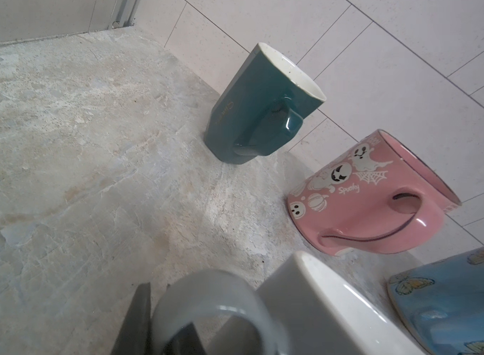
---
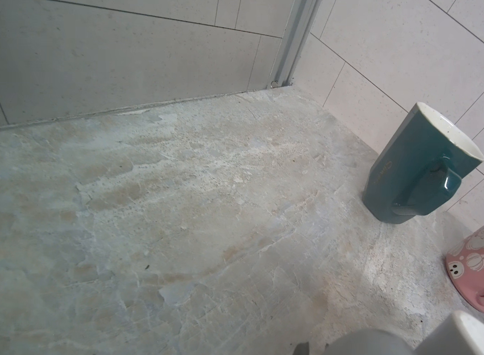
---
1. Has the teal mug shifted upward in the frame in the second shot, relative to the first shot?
no
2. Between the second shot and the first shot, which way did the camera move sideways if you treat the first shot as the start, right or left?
left
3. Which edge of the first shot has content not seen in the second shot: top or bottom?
bottom
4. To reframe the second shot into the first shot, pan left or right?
right
